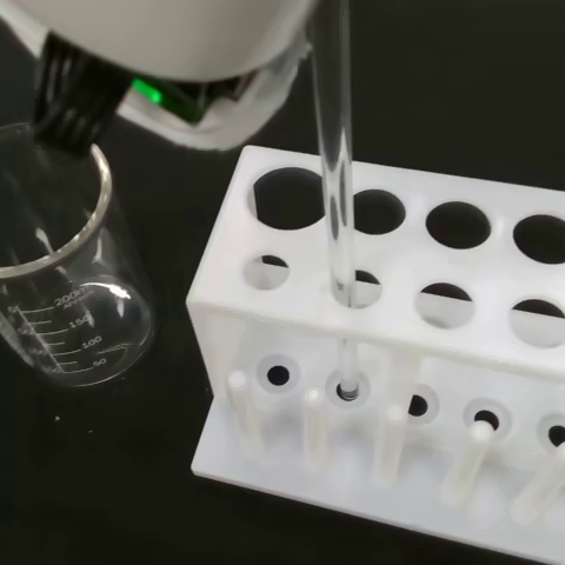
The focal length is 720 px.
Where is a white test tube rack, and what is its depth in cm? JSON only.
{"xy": [438, 343], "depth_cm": 22.0}
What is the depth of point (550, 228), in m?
0.343
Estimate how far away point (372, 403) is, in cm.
29.9
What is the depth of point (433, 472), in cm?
28.2
